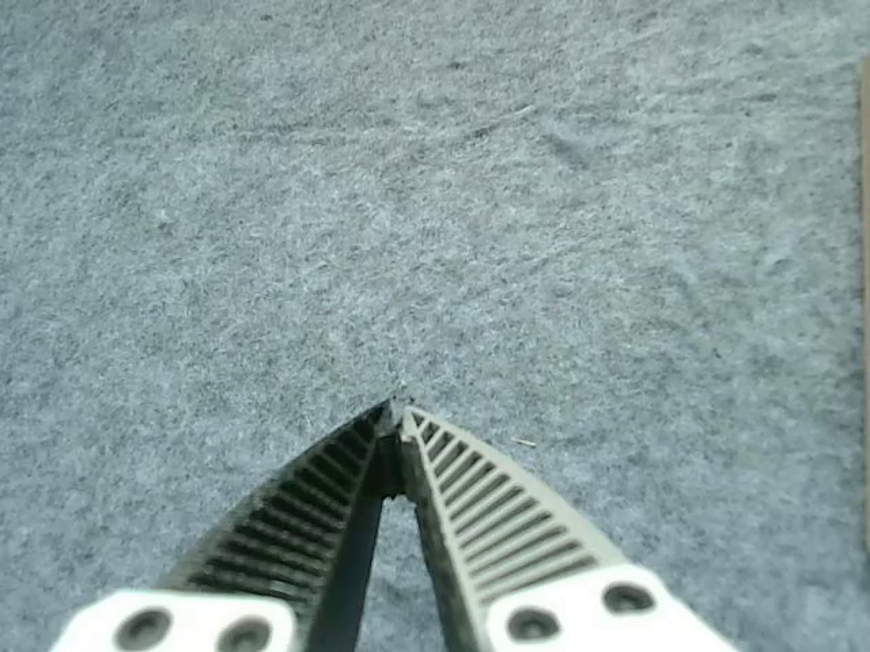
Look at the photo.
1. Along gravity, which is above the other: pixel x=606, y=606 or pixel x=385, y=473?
Pixel x=606, y=606
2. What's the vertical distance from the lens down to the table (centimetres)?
15.4 cm
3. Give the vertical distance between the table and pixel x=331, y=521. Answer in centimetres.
6.1 cm
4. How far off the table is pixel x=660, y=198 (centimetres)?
0.0 cm
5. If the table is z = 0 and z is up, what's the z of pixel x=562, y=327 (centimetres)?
0.0 cm
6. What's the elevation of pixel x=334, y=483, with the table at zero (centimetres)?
5.5 cm
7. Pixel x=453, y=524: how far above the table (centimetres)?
5.9 cm
